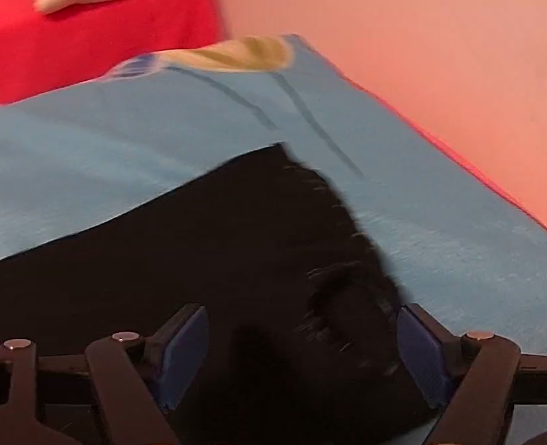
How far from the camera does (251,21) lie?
2.326 feet

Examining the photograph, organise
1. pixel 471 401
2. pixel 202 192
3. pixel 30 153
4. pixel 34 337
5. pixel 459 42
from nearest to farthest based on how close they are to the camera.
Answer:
pixel 471 401 → pixel 34 337 → pixel 202 192 → pixel 30 153 → pixel 459 42

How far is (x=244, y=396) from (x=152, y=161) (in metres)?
0.17

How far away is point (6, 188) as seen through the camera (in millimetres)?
274

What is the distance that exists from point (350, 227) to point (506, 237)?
0.09 meters

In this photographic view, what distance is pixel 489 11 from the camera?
12.15 inches

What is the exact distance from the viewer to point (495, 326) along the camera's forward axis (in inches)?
7.94

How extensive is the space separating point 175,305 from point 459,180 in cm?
17.7

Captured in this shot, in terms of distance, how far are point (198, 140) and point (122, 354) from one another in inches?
9.02

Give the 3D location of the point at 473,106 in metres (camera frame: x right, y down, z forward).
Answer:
(0.154, -0.088, 0.354)

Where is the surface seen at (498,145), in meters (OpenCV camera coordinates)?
(0.167, -0.056, 0.338)

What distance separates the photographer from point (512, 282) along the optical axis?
22.0cm

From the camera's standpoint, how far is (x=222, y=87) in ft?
1.15

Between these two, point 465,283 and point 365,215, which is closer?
point 465,283

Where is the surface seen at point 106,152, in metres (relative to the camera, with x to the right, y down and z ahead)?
(-0.105, -0.042, 0.297)

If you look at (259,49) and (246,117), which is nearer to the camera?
(246,117)

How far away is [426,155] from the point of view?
29.7 centimetres

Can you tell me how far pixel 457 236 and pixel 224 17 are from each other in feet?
2.28

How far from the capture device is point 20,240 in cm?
24.1

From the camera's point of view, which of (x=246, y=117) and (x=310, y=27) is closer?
(x=246, y=117)

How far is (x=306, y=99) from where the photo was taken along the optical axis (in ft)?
1.13

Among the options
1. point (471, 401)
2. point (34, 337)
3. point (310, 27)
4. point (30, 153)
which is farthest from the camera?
point (310, 27)

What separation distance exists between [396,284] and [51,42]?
27.51 inches
